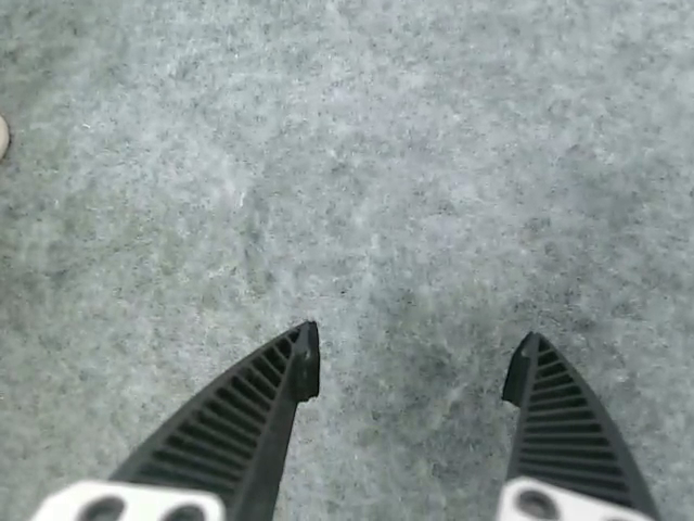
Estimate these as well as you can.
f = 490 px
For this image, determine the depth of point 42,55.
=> ~0.231 m
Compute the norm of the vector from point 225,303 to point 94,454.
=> ~0.065 m
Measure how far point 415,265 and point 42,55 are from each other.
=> ~0.204 m
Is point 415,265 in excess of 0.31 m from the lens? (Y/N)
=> N
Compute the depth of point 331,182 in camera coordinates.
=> ~0.190 m
